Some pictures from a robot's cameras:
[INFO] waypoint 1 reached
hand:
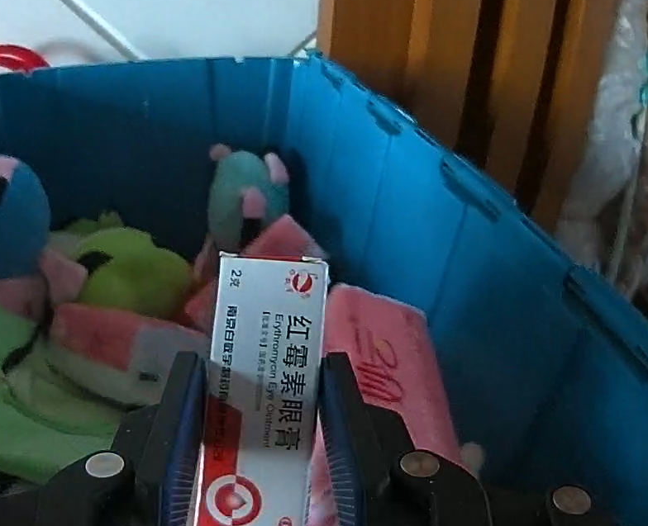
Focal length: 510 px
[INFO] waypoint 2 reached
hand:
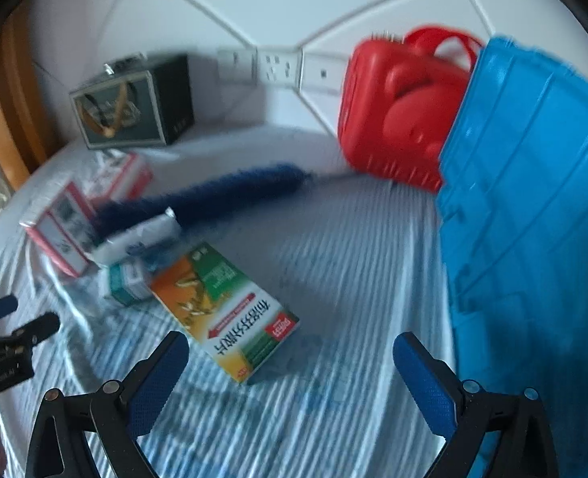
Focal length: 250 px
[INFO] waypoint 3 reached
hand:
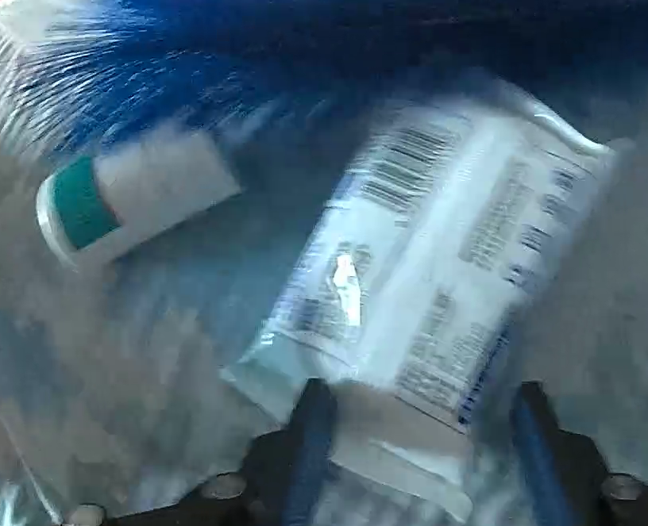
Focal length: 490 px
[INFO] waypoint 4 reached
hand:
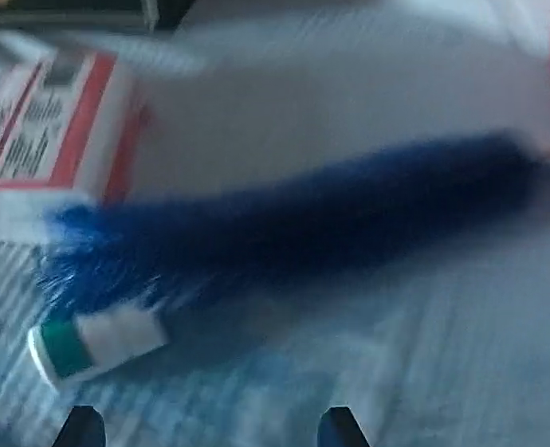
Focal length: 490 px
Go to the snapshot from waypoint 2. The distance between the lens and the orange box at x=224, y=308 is 22.0 cm.
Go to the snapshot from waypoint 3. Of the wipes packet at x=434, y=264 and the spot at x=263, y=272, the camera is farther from the spot at x=263, y=272.
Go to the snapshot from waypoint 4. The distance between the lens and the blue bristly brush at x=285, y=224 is 24.6 cm.
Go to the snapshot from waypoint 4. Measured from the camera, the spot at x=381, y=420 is 22.0 cm away.
